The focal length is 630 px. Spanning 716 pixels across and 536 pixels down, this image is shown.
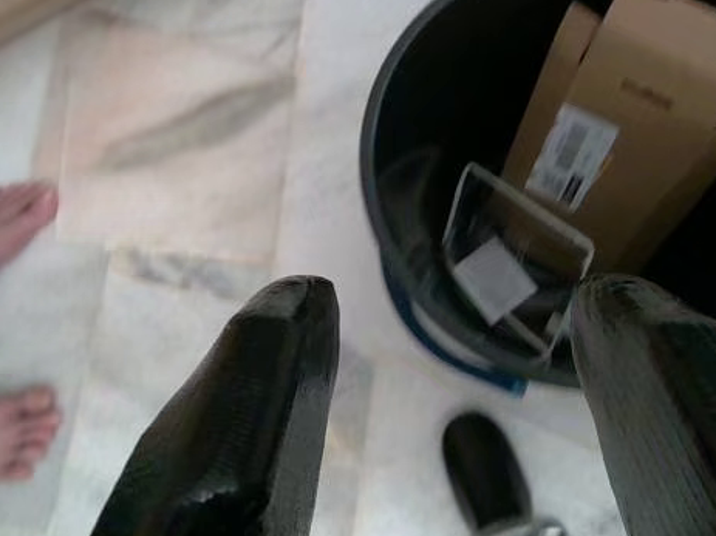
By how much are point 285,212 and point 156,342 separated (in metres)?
0.202

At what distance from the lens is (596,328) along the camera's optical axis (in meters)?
0.090

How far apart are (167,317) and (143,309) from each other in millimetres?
32

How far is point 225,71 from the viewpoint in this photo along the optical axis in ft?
2.517

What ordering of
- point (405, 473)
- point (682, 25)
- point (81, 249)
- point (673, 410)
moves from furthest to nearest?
point (81, 249) → point (405, 473) → point (682, 25) → point (673, 410)

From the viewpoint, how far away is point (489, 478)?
59.3cm

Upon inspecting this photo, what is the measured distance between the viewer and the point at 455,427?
0.629 m

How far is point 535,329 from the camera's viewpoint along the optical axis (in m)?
0.619

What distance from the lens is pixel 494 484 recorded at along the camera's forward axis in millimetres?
590

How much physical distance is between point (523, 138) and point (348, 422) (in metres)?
0.337

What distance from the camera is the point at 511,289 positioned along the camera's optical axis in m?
0.636

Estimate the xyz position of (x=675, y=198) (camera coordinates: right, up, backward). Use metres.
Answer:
(0.256, 0.056, -0.488)

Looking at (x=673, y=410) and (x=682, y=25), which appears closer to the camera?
(x=673, y=410)

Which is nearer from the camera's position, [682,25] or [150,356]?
[682,25]

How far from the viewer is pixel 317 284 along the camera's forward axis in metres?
0.097

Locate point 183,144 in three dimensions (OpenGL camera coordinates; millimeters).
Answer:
(-207, 148, -761)

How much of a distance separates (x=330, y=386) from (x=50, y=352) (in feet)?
2.427
